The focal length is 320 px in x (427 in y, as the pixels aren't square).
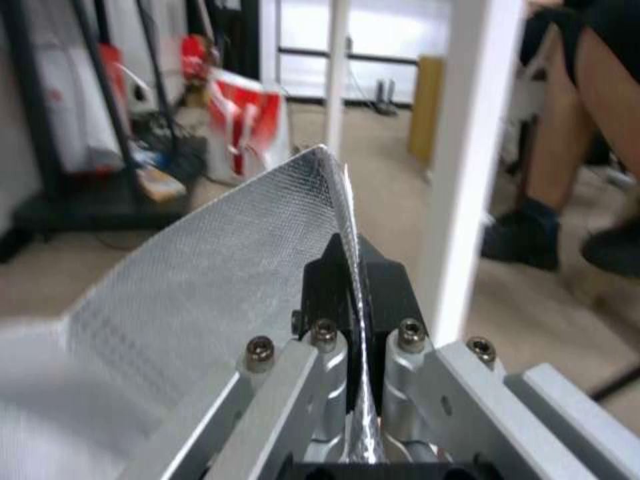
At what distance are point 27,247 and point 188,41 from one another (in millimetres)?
1824

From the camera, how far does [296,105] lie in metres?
2.851

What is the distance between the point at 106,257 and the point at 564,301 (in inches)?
49.13

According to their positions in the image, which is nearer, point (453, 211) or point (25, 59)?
point (453, 211)

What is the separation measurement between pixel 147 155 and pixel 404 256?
951 millimetres

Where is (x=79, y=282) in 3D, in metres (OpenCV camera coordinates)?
(-0.581, 0.071, 0.774)

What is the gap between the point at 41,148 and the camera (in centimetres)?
84.8

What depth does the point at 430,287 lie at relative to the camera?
0.958ft

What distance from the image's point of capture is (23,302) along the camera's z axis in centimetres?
70.6

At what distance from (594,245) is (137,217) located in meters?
1.200

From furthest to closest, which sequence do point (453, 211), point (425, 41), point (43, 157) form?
point (425, 41) → point (43, 157) → point (453, 211)

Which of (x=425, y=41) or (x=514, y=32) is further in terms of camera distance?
(x=425, y=41)

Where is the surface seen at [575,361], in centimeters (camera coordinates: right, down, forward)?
(55.3, 19.3, 70.4)

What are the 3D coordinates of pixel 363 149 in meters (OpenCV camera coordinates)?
(0.240, -0.406, 1.884)

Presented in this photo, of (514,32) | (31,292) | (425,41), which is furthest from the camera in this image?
(425,41)

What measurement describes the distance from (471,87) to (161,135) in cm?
147.2

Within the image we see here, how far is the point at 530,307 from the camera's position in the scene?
0.858m

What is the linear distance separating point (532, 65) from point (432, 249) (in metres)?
1.518

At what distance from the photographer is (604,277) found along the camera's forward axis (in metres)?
0.908

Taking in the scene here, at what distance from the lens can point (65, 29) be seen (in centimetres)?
89.4

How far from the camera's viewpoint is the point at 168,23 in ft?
6.563

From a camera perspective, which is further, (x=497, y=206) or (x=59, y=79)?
(x=497, y=206)

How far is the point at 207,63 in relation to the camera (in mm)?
2458
